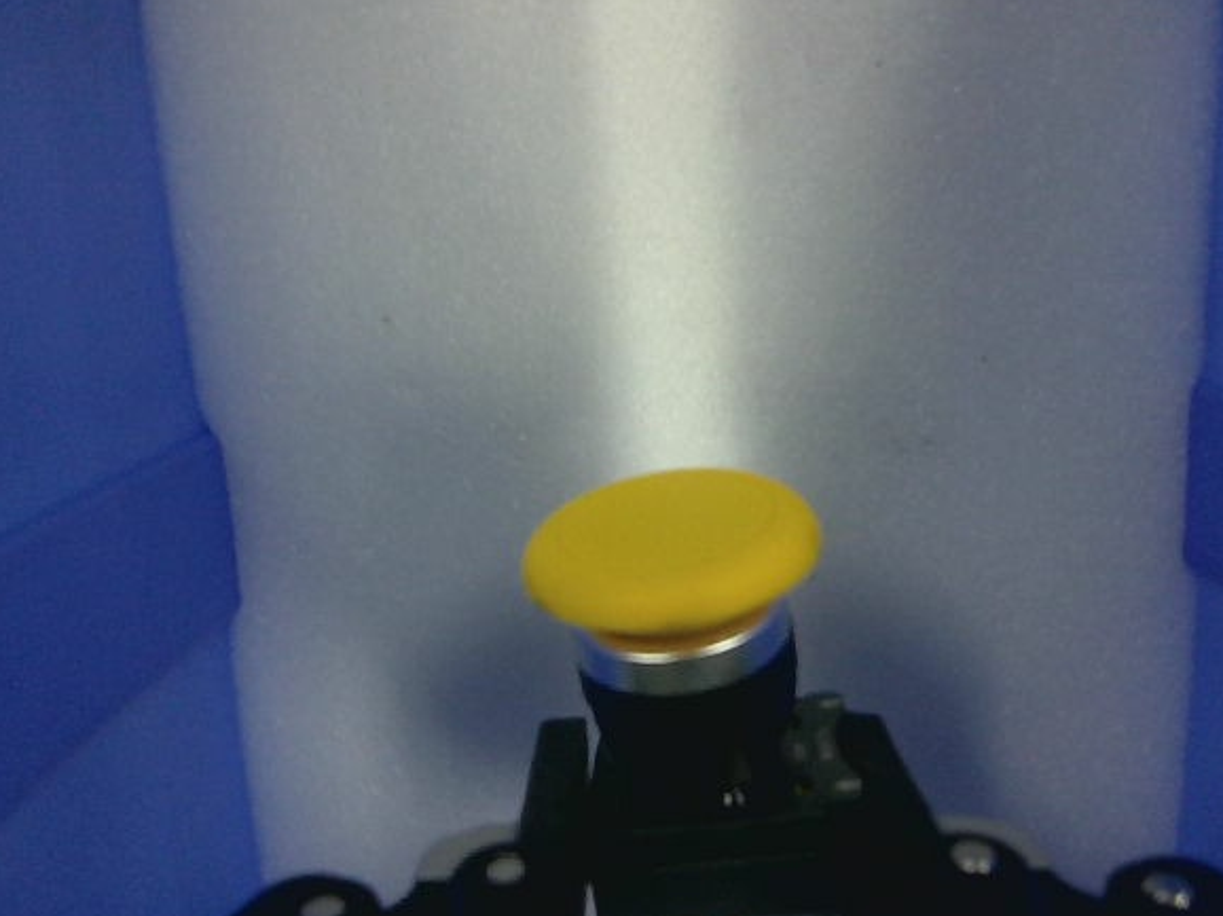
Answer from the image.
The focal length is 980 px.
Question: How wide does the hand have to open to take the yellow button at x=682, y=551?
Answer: 4.2 centimetres wide.

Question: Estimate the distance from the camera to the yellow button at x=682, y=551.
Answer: Looks like 13.5 centimetres.

